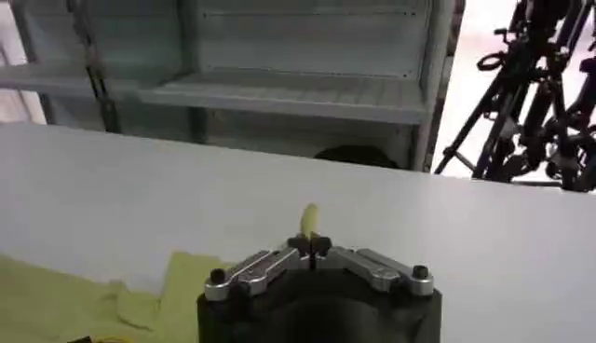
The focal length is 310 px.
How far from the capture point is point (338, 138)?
1.222 m

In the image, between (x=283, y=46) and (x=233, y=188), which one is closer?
(x=233, y=188)

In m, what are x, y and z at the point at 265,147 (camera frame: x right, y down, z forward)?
(-0.154, -0.128, 1.329)

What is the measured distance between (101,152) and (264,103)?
1.802 ft

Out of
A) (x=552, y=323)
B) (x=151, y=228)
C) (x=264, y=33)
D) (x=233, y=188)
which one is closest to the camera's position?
(x=552, y=323)

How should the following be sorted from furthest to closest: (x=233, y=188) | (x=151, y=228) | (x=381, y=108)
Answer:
(x=381, y=108), (x=233, y=188), (x=151, y=228)

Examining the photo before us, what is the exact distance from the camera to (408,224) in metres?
0.278

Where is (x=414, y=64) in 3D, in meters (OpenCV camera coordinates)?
(0.395, -0.392, 1.070)

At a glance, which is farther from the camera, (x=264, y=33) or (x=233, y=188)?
(x=264, y=33)

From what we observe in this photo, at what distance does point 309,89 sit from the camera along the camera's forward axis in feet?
3.249

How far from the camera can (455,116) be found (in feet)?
3.784

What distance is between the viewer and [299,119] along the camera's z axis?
1.239m

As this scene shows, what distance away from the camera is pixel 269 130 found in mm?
1296

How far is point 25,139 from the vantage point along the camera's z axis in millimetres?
473

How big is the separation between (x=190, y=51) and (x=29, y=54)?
973mm

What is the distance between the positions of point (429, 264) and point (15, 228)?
1.185 feet

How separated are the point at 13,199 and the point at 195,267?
0.244 meters

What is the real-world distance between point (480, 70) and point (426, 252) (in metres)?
0.956

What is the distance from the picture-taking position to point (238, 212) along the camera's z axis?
296mm

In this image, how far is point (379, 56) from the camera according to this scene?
1093 mm

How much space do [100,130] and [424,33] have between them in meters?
1.611

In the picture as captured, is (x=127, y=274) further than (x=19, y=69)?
No

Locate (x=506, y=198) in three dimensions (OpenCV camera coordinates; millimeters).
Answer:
(210, 21, 313)
